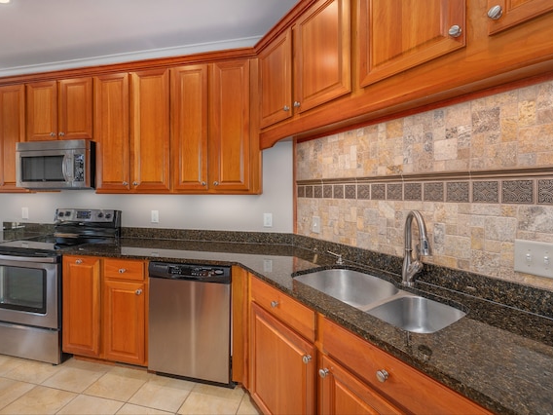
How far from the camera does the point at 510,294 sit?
3.35 ft

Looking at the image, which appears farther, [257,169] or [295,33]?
[257,169]

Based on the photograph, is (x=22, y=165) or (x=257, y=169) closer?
(x=257, y=169)

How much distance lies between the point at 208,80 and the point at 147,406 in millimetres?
2286

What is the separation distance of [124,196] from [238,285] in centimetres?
164

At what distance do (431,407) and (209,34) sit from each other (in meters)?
2.74

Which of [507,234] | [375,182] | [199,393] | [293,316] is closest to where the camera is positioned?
[507,234]

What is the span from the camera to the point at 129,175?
2493mm

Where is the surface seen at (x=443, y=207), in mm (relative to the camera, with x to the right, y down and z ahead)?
(735, -2, 1266)

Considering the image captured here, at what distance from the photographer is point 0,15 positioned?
2175 mm

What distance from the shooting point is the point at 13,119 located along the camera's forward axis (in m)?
2.76

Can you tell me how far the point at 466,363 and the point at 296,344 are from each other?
2.45 ft

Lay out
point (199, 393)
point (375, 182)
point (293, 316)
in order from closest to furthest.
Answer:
point (293, 316) → point (375, 182) → point (199, 393)

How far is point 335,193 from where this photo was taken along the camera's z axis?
1918 millimetres

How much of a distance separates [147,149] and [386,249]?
1999 mm

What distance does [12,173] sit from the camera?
279cm

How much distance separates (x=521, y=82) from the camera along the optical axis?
3.25ft

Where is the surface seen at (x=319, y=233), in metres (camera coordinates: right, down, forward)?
(0.31, 0.18, 2.08)

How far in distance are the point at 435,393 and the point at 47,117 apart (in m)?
3.37

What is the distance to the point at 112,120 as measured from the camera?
2506 mm

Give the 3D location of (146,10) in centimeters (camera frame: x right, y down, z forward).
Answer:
(-91, -138, 210)

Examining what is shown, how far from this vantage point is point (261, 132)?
2.17m

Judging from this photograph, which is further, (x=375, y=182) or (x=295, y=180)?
(x=295, y=180)
